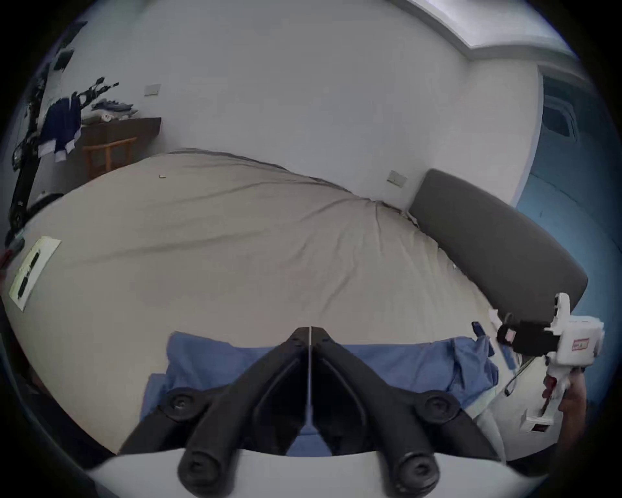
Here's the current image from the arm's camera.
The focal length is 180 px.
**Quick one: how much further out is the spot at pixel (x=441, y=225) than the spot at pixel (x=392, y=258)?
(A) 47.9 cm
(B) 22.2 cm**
A

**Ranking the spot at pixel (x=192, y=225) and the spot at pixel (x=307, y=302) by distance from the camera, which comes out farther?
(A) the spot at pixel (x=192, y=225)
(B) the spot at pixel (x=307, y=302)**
A

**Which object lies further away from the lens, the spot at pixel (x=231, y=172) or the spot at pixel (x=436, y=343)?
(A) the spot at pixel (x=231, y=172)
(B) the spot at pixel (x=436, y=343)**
A

